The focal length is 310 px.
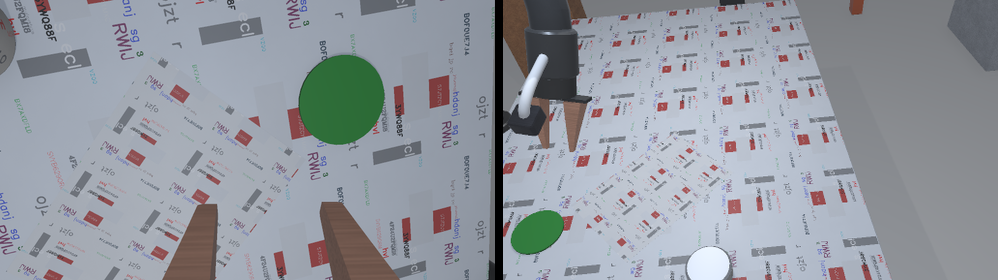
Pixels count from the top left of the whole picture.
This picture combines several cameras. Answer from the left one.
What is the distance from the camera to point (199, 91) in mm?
338

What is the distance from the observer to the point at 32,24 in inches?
11.77

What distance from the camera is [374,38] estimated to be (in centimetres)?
35.6

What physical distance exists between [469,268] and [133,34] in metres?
0.55

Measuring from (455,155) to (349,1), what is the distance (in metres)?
0.24

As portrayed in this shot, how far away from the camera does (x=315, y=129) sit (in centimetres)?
36.6

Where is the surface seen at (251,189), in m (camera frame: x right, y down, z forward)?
(0.004, 0.060, 0.375)

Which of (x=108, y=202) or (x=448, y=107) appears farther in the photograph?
(x=448, y=107)

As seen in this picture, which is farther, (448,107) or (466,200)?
(466,200)

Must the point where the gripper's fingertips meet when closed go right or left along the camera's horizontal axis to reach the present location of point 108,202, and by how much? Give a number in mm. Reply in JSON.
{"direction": "left", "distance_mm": 163}

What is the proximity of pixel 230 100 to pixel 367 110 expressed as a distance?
0.16 meters

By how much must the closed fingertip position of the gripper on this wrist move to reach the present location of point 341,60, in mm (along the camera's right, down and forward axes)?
(97, -113, 239)

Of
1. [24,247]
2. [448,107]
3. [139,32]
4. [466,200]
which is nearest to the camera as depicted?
[139,32]

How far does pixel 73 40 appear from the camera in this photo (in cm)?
30.8

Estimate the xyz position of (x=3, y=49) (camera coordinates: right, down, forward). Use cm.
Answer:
(-21.8, -8.1, 27.9)

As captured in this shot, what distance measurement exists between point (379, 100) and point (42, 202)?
39.8 centimetres

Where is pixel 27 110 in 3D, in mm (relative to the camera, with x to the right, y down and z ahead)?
(-222, -30, 316)

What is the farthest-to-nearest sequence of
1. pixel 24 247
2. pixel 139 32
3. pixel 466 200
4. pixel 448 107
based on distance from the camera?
pixel 466 200
pixel 448 107
pixel 24 247
pixel 139 32

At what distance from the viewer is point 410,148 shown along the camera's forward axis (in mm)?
397

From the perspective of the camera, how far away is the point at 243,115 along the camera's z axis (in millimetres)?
353

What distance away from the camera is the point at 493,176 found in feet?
5.13

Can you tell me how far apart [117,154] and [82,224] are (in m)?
0.09

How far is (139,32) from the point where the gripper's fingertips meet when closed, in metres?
0.27

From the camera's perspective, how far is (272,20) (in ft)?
1.09

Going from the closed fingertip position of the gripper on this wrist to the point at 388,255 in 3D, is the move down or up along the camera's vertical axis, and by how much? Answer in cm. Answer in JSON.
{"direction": "down", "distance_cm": 13.5}

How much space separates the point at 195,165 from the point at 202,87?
0.289 feet

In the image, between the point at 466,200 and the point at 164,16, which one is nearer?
the point at 164,16
